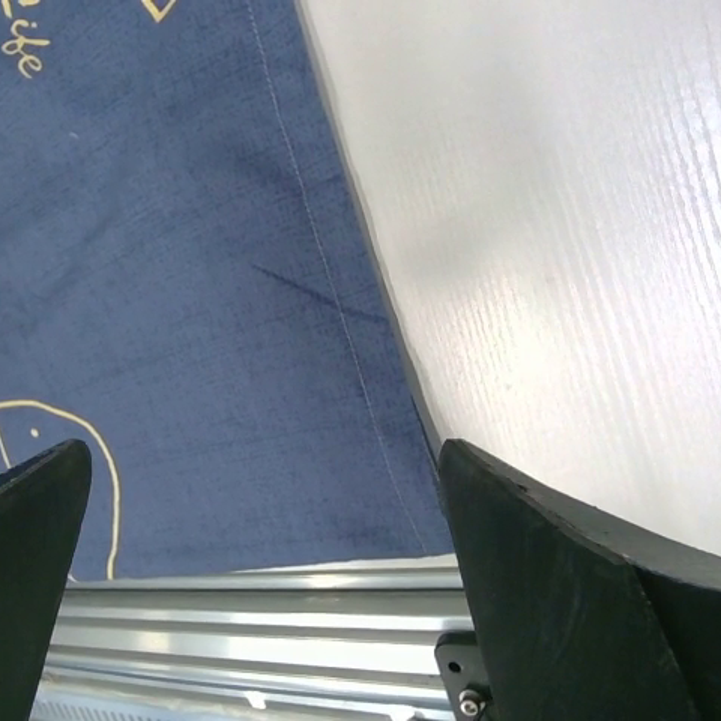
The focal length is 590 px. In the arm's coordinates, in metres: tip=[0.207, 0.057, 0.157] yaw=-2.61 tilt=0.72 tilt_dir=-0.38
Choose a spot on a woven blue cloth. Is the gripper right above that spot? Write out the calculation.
Woven blue cloth: at (78, 229)
Spot straight below the gripper: (416, 322)
Offset right in the picture: about -0.200 m
Offset up in the picture: about 0.032 m
Picture right, in the arm's axes = (cos(yaw), sin(yaw)) = (cos(-2.61), sin(-2.61)) = (-0.862, -0.507)
Picture up, in the arm's axes = (-sin(yaw), cos(yaw)) = (0.507, -0.862)
Move = offset right * picture right + offset up * picture up = -0.200 * (-0.862, -0.507) + 0.032 * (0.507, -0.862) = (0.189, 0.074) m
Target = tip + move = (0.207, 0.057) + (0.189, 0.074) = (0.396, 0.131) m
Distance to move = sqrt(0.189^2 + 0.074^2) = 0.203 m
Lined up (within 0.02 m)? 0.203 >= 0.02, so no
